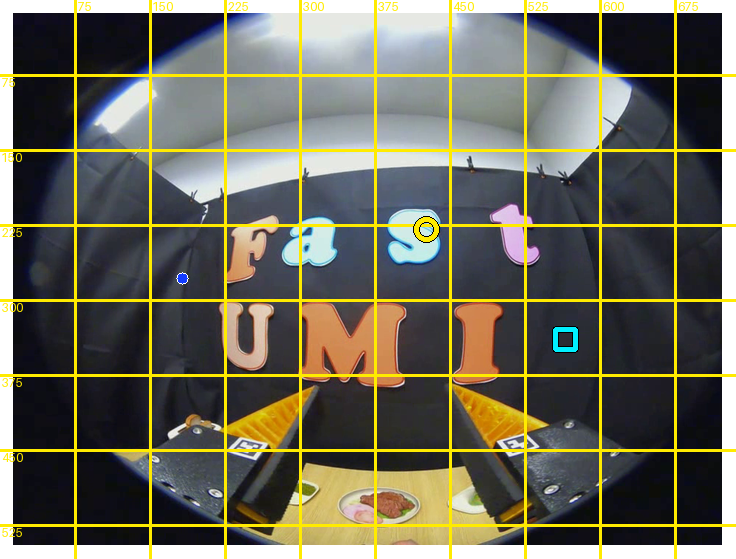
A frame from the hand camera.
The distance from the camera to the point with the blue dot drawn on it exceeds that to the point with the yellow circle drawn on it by 15cm.
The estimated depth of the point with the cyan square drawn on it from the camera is 64cm.
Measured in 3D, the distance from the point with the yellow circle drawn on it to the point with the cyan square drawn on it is 72cm.
